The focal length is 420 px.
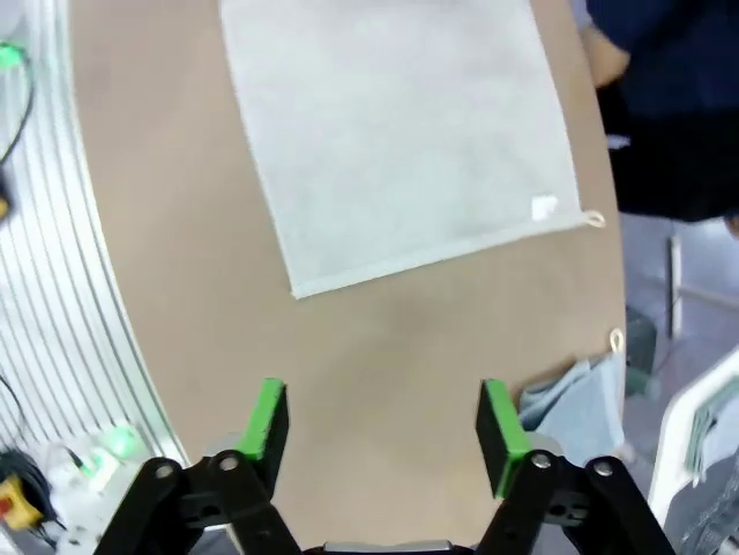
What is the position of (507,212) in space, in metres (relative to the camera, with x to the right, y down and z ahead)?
(0.151, -0.083, 0.445)

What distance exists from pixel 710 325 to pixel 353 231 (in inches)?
94.48

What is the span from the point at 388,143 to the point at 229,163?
159mm

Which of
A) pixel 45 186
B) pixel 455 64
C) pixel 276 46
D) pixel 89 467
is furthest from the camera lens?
pixel 89 467

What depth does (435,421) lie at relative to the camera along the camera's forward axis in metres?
0.480

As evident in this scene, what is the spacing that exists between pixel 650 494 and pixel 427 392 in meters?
0.639

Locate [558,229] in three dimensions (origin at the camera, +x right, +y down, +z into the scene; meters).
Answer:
(0.223, -0.069, 0.464)

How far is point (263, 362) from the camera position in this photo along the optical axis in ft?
1.389

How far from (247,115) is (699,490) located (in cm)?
108.7

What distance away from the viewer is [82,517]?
0.415 meters

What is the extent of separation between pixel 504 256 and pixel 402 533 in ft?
1.291

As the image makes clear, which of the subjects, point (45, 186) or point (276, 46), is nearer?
point (276, 46)

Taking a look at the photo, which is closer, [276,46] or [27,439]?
[276,46]

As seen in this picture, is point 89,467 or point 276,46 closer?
point 276,46

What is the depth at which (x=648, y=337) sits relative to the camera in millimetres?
1132

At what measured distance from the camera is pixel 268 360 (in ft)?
1.392

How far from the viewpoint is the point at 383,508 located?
49.3 cm

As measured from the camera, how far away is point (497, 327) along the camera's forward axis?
47.1cm

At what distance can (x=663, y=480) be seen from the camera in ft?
2.130

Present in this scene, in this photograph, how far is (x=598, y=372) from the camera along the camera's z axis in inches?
19.94

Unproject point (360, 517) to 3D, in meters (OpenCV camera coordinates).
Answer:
(-0.014, 0.299, 0.490)

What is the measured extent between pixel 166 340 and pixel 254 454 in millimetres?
346

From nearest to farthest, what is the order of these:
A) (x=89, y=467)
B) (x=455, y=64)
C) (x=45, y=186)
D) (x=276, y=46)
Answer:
(x=276, y=46) < (x=455, y=64) < (x=45, y=186) < (x=89, y=467)
